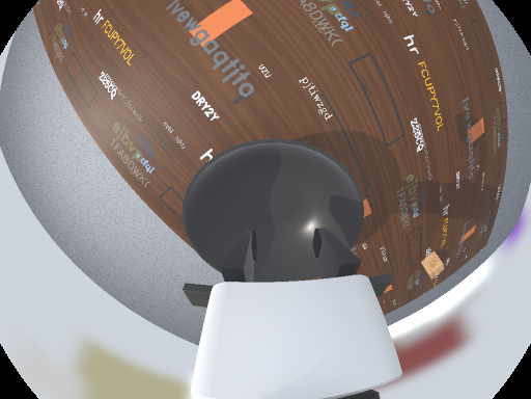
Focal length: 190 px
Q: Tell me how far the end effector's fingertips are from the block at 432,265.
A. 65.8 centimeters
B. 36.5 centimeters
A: B. 36.5 centimeters
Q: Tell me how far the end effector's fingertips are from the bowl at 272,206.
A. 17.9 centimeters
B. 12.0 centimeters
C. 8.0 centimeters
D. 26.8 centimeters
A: C. 8.0 centimeters
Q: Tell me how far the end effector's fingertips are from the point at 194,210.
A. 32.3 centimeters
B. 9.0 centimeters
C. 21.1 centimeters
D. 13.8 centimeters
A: B. 9.0 centimeters
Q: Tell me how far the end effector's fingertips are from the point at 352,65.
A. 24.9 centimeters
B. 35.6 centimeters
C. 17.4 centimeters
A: C. 17.4 centimeters
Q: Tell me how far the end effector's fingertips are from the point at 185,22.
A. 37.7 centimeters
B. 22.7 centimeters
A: B. 22.7 centimeters
